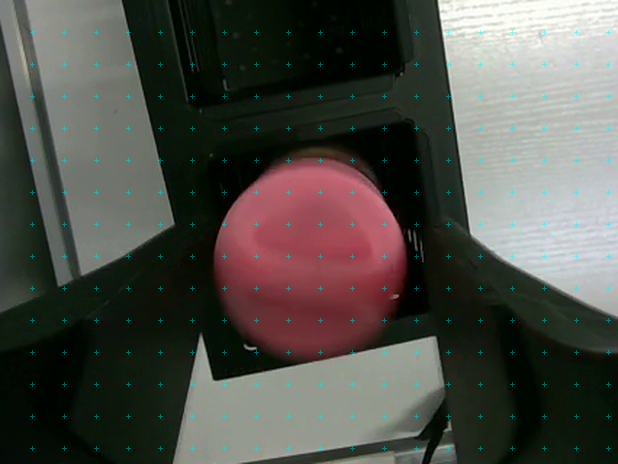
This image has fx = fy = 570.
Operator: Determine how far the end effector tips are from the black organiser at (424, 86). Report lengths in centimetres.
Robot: 7.6
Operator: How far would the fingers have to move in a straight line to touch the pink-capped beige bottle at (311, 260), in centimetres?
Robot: 2.5
